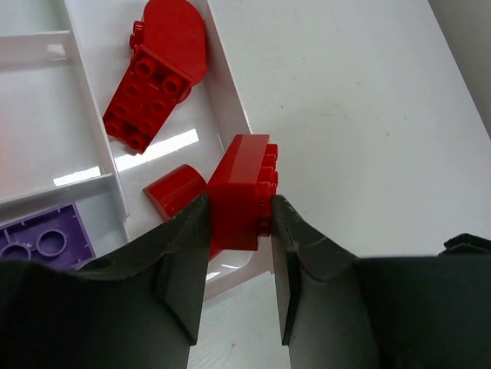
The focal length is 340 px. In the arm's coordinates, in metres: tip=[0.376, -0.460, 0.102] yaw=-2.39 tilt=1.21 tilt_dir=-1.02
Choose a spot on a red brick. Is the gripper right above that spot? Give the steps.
Red brick: pixel (245, 186)
Where the gripper would land: (246, 201)
Error right in the picture ~ -0.008 m
Error up in the picture ~ 0.003 m
Picture right, in the arm's axes = (cos(yaw), sin(yaw)) = (cos(-2.39), sin(-2.39)) = (-0.731, -0.683)
Picture up, in the arm's axes = (-sin(yaw), cos(yaw)) = (0.683, -0.731)
Move = error right * picture right + error up * picture up = -0.008 * (-0.731, -0.683) + 0.003 * (0.683, -0.731) = (0.008, 0.003) m
Goal = tip + move = (0.376, -0.460) + (0.008, 0.003) = (0.384, -0.457) m
Length of the move = sqrt(0.008**2 + 0.003**2) = 0.009 m
Lined up (within 0.02 m)? 0.009 < 0.02, so yes
